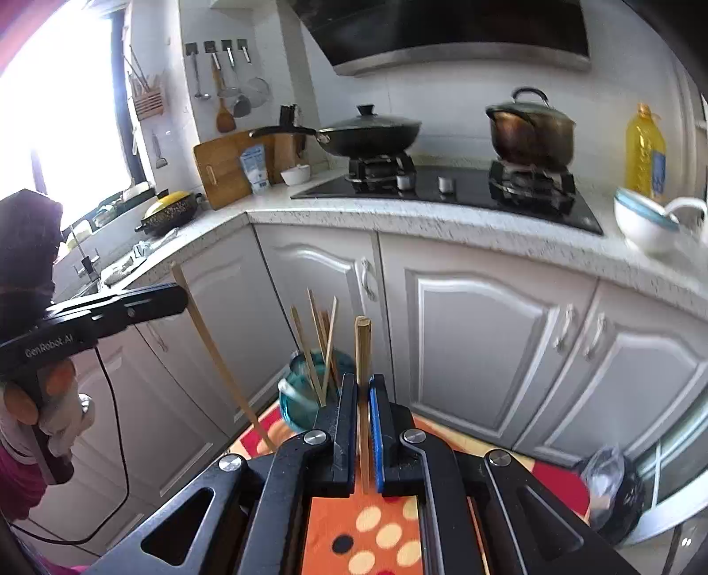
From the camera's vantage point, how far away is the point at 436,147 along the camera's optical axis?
2.720ft

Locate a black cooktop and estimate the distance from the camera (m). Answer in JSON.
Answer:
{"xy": [447, 188], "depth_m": 0.494}

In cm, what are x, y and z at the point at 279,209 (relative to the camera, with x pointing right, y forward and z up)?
(-19.3, 63.6, 26.4)

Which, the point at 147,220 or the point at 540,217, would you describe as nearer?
the point at 540,217

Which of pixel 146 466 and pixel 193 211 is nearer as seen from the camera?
pixel 146 466

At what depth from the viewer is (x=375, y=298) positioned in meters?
0.661

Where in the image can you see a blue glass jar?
(309, 395)

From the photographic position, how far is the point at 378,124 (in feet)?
1.860

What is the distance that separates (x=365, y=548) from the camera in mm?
266

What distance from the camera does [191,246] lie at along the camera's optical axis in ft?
2.018

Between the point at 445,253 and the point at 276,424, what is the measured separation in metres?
0.440

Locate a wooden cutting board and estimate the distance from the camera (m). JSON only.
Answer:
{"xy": [221, 170], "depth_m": 0.839}

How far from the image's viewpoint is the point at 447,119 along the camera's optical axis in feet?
2.425

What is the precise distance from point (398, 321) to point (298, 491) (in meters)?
0.622

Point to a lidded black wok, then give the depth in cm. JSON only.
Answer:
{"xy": [367, 131], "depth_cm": 57.3}

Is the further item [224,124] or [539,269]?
[224,124]

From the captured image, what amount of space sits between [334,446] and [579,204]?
683 mm

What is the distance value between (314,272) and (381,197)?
11.34 inches

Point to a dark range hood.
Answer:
(442,31)

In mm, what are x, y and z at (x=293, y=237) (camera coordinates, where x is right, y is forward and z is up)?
(-170, 702, 206)

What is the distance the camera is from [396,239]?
0.526 m

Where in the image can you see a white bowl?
(644, 220)

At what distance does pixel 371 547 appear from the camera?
0.266 meters
